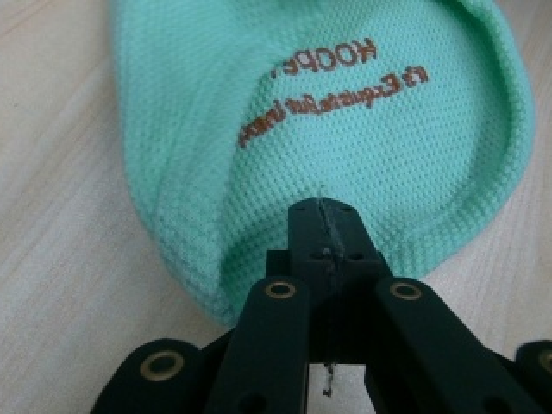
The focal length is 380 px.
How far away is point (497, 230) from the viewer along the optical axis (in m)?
0.125

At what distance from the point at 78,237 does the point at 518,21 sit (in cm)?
18.5

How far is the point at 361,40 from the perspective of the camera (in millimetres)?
135

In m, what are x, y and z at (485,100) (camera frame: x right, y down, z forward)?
(0.078, -0.039, 0.136)

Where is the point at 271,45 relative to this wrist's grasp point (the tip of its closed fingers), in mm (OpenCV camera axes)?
(-14, -57, 1)

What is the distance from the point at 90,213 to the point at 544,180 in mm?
153

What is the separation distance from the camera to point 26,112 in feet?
0.376

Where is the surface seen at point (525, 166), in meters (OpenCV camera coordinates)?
(0.088, -0.014, 0.129)

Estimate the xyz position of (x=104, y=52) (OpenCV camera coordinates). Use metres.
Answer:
(-0.055, -0.050, 0.122)

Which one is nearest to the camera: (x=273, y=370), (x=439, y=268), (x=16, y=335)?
(x=273, y=370)

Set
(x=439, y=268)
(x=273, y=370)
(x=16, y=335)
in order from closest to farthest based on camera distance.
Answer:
(x=273, y=370), (x=16, y=335), (x=439, y=268)

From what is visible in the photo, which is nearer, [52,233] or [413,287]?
[413,287]

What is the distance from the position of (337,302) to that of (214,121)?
5.6 cm

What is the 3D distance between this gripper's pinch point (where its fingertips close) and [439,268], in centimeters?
4.2

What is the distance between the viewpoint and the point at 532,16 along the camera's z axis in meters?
0.155

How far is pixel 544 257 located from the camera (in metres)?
0.124

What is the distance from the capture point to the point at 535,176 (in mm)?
133

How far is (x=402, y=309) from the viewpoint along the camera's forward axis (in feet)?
0.207

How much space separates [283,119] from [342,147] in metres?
0.019

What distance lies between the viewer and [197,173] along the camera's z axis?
0.307 ft

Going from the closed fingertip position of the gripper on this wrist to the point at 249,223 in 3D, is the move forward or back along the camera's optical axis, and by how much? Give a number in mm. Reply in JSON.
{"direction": "back", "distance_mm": 18}

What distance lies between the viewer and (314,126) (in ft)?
0.344

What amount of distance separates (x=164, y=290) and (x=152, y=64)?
6.3cm

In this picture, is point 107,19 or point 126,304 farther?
point 107,19

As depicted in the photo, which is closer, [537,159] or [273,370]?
[273,370]

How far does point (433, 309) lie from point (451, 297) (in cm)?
6.1

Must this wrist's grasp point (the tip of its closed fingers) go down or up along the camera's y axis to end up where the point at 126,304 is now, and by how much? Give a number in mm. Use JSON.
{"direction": "down", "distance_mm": 19}
